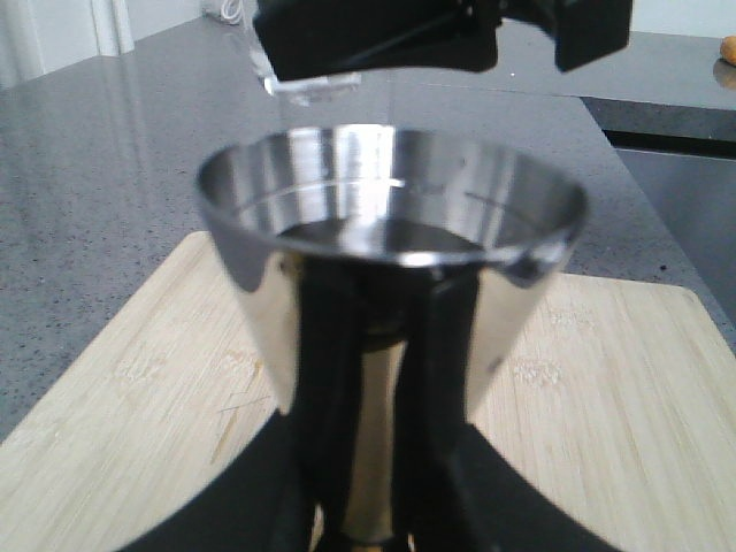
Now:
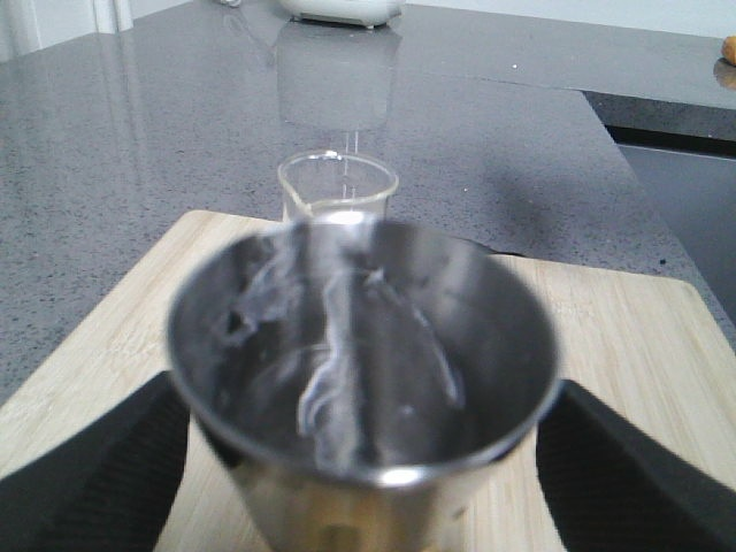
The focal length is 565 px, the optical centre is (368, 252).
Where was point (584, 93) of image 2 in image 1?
[582, 99]
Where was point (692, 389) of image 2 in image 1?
[694, 397]
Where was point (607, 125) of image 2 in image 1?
[606, 130]
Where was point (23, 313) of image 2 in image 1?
[30, 339]
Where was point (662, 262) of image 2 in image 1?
[663, 268]
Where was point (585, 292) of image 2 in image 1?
[586, 302]
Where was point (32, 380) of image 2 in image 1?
[39, 406]
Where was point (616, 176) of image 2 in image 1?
[616, 182]
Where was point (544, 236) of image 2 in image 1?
hidden
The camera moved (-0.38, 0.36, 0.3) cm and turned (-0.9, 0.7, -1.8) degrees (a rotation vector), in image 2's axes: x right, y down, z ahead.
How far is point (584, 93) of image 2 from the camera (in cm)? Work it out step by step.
Match in image 1: (582, 99)
Lens distortion: small
Without the rotation = (582, 99) rotated by (0.9, -0.7, 1.8) degrees = (580, 97)
Disparity in x = 580 - 584 = -4 px, too small to triangulate
Estimated depth ≈ 70.4 cm
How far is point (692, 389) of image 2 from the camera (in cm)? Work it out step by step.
Match in image 1: (694, 397)
Lens distortion: small
Without the rotation = (694, 397) rotated by (0.9, -0.7, 1.8) degrees = (679, 397)
Disparity in x = 679 - 692 = -13 px
Pixels from centre = 679 - 368 = 311 px
Depth = (focal length * move right - pixels from centre * move ahead) / disparity = (565 * (-0.38) - 311 * 0.3) / (-13) = (-214.7 - 93.3) / (-13) = -308 / (-13) = 23.7 cm
